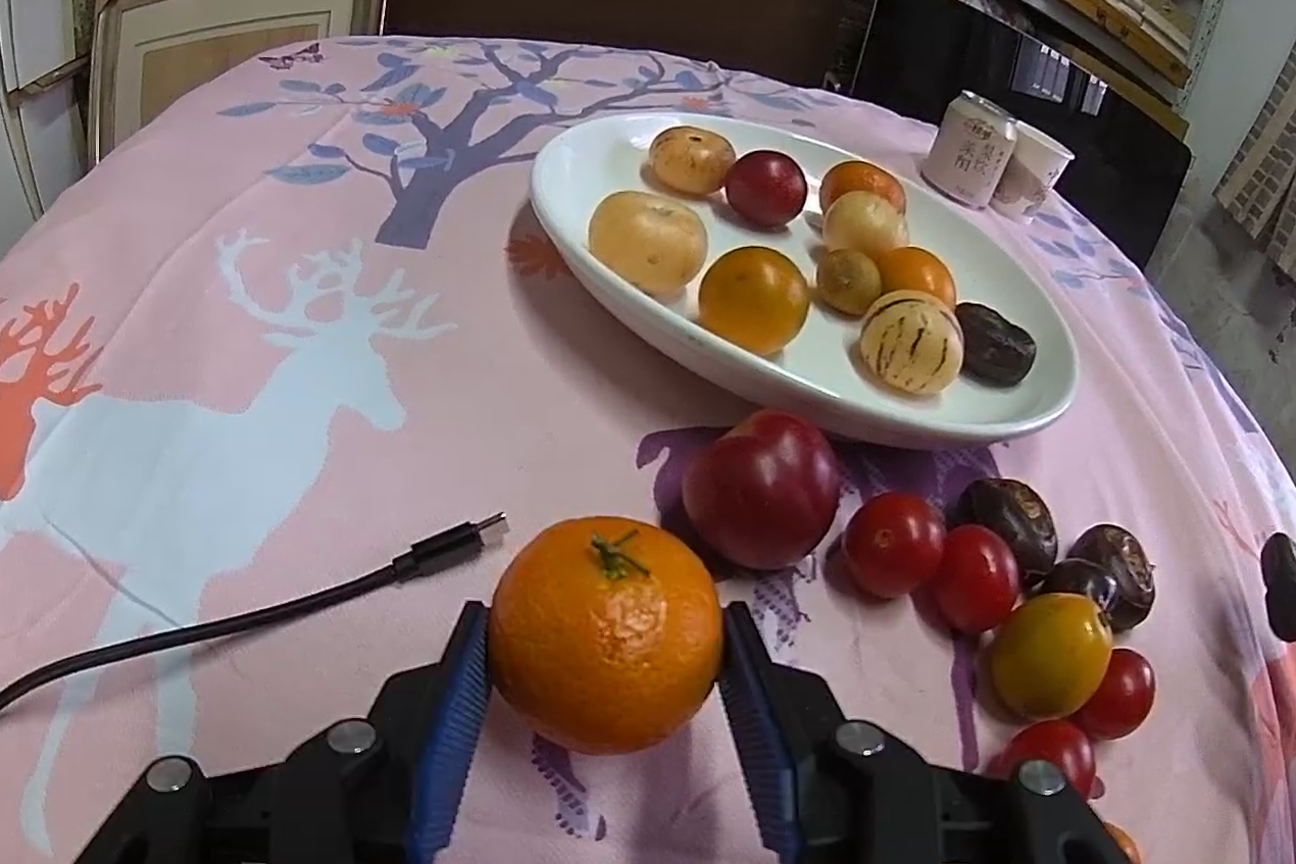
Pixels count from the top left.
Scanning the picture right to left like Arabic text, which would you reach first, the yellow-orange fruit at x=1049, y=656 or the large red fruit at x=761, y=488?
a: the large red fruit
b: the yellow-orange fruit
b
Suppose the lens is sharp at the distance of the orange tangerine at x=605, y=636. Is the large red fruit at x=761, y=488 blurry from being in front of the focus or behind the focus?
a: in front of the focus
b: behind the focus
b
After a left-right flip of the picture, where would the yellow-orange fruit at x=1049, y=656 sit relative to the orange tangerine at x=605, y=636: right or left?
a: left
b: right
a
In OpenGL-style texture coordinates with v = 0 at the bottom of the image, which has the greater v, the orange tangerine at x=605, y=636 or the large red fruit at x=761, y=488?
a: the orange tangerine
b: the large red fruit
b
